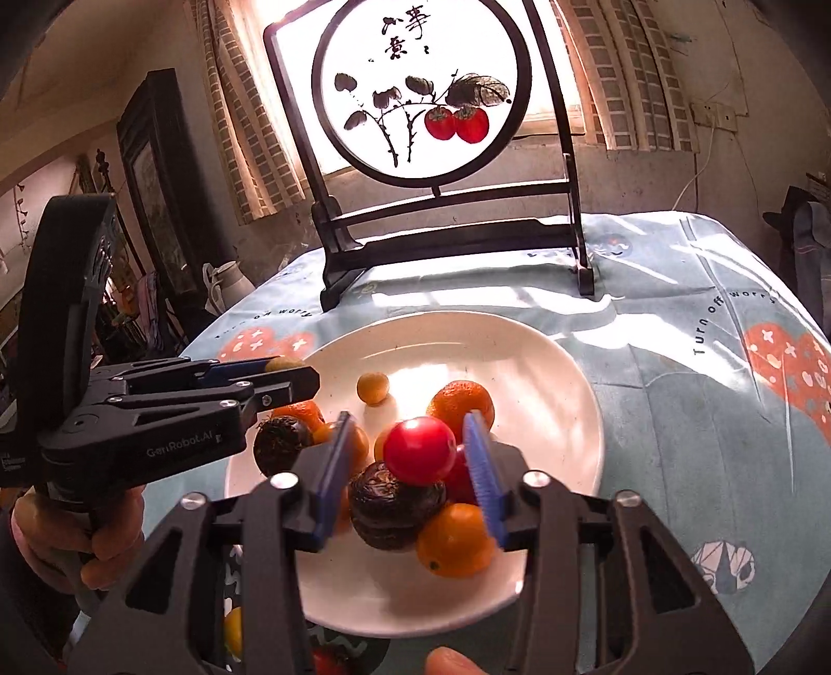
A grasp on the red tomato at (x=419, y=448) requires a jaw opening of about 2.7 centimetres.
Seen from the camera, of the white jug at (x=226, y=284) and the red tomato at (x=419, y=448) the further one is the white jug.
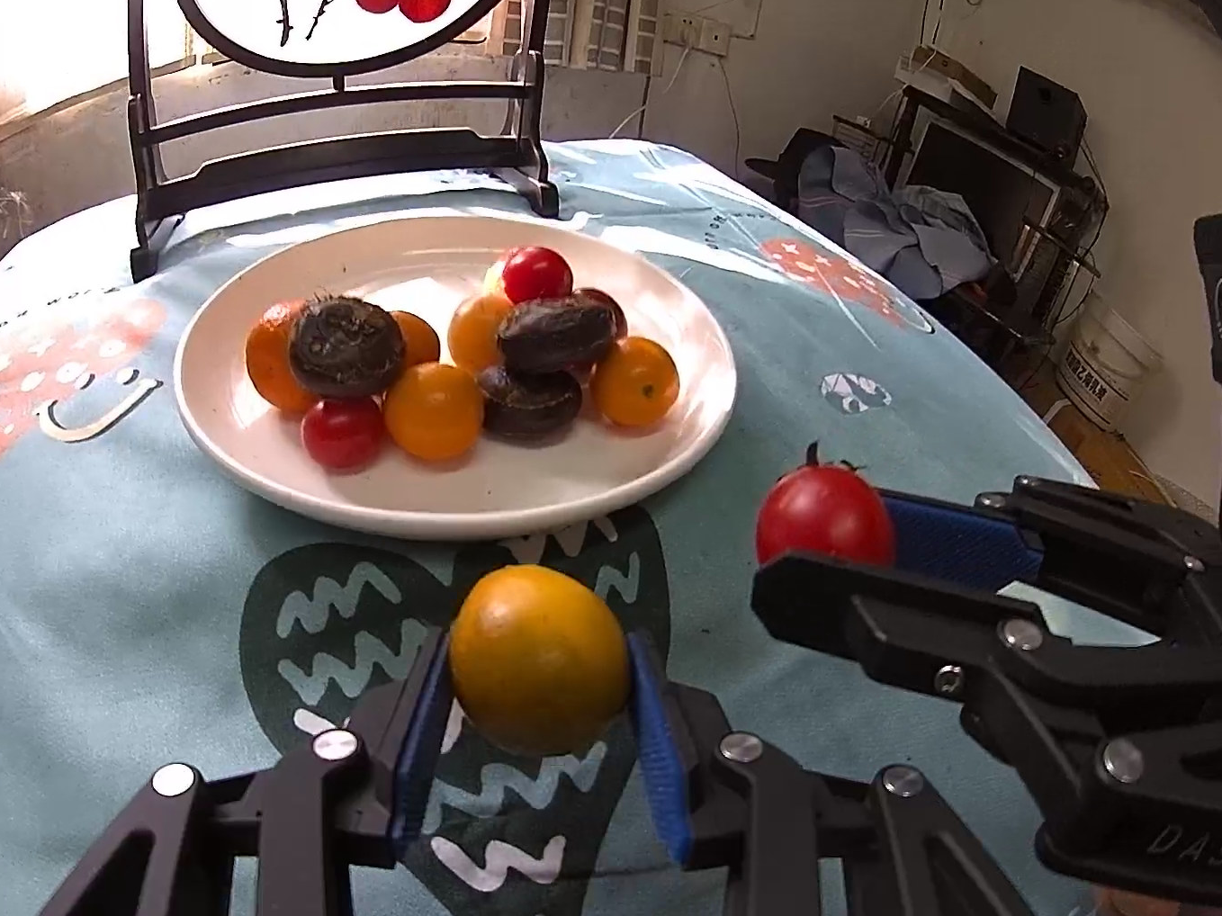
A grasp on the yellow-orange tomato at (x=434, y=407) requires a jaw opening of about 3.6 centimetres.
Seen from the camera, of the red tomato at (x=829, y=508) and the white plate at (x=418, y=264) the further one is the white plate.
